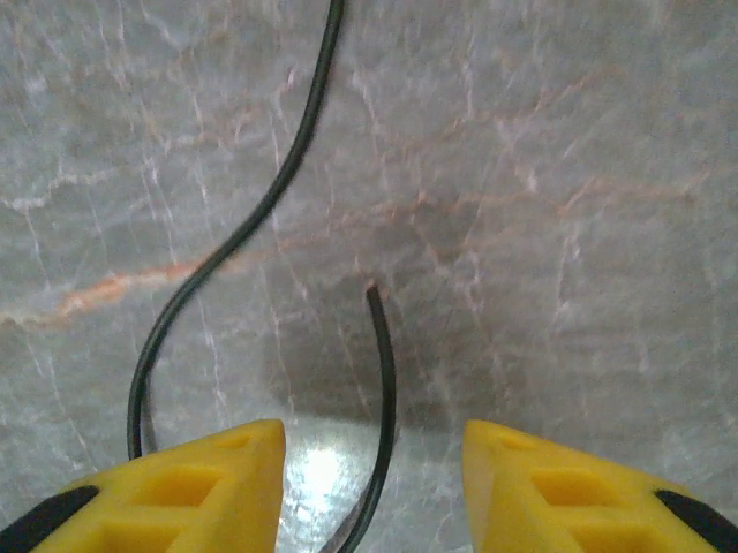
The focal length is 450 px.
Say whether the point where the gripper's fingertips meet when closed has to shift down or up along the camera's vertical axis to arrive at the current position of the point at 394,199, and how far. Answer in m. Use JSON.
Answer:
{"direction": "up", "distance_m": 0.053}

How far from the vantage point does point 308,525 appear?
120 millimetres

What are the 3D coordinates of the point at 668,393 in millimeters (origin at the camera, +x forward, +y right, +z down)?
(108, 71, 29)

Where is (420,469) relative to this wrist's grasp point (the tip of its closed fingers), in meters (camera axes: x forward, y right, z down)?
(0.022, 0.012, 0.015)

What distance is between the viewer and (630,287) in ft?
0.351

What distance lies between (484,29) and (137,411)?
0.132 metres

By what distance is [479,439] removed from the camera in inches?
3.23

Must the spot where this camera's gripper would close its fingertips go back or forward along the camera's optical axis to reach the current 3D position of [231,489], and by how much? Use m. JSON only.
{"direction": "back", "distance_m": 0.030}

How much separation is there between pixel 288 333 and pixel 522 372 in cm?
6.0

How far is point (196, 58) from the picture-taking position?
11.3 centimetres

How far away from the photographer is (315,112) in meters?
0.110

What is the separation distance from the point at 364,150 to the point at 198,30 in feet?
0.172

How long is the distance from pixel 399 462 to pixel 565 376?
4.7 cm

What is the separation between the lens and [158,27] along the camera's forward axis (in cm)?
11.4

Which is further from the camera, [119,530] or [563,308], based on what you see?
[563,308]

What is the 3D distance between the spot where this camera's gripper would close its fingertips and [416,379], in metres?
0.024

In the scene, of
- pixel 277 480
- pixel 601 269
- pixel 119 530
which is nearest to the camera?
pixel 119 530

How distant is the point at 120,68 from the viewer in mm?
116

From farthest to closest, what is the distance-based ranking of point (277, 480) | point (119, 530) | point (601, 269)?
point (601, 269) → point (277, 480) → point (119, 530)

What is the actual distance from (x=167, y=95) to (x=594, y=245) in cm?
11.3

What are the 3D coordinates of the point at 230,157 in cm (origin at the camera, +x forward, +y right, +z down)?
(11.5, -3.7, -2.9)

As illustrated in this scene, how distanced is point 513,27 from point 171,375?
12.3cm

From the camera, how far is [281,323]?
11.6 cm

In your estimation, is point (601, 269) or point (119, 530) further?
point (601, 269)

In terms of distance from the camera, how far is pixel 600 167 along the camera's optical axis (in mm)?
106

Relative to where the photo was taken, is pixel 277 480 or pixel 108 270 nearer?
pixel 277 480

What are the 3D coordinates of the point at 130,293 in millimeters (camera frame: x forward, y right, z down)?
(120, -65, 5)
